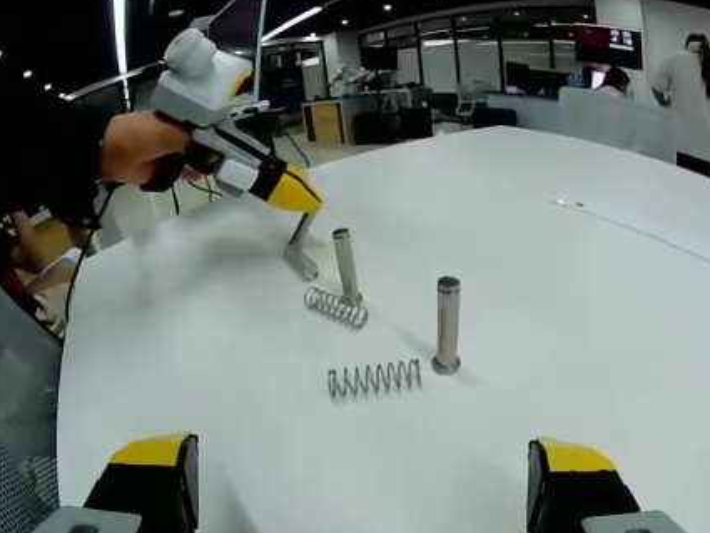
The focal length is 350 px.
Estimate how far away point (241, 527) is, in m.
0.128
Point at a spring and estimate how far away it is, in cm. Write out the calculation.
Position in the image: (400, 375)
Edge pixels: (327, 385), (420, 372)
Size in pixels = sqrt((420 - 327)^2 + (385 - 372)^2) = 94 px
Real size ≈ 5.4 cm
Distance = focal length * real size / size in pixels = 350 * 5.4 / 94 = 20.1 cm
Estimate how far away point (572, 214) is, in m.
0.365
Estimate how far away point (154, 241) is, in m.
0.464
